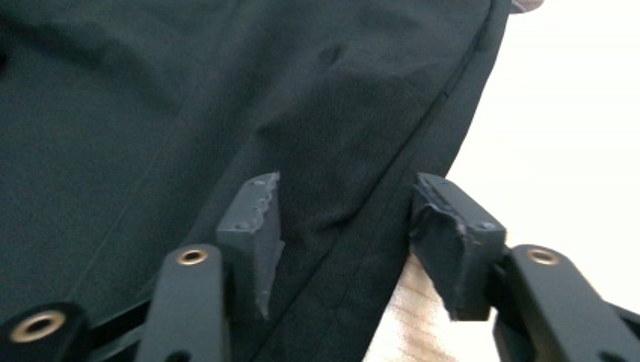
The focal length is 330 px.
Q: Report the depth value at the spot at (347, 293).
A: That's 0.089 m.
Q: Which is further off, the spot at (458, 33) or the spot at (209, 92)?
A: That's the spot at (458, 33).
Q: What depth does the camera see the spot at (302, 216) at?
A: Depth: 0.098 m.
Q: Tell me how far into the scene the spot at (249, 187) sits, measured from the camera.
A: Looks like 0.090 m.
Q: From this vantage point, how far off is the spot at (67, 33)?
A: About 0.141 m from the camera.
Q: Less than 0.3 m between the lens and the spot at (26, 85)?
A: Yes
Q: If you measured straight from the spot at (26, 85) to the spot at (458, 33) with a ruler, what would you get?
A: It's about 0.198 m.
